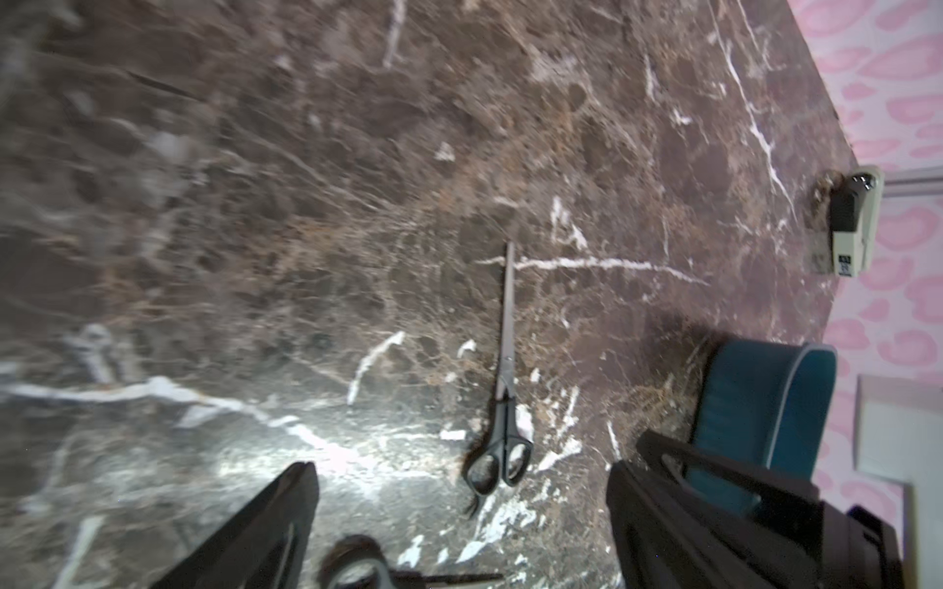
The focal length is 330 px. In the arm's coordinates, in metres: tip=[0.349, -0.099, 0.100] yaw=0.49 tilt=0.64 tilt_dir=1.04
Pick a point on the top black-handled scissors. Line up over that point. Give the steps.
Top black-handled scissors: pixel (502, 459)
Spot straight below the gripper: (370, 376)
Gap right in the picture ≈ 0.084 m
Gap up in the picture ≈ -0.071 m
Picture right, in the arm's axes = (cos(yaw), sin(yaw)) = (cos(0.49), sin(0.49)) = (0.882, 0.471)
Picture up, in the arm's axes = (-sin(yaw), cos(yaw)) = (-0.471, 0.882)
Move = gap right * picture right + gap up * picture up = 0.084 * (0.882, 0.471) + (-0.071) * (-0.471, 0.882) = (0.108, -0.023) m
New position = tip + move = (0.349, -0.099) + (0.108, -0.023) = (0.457, -0.122) m
Length of the move = sqrt(0.108^2 + (-0.023)^2) = 0.110 m
Lined up to begin with (within 0.02 m)? 0.110 >= 0.02, so no
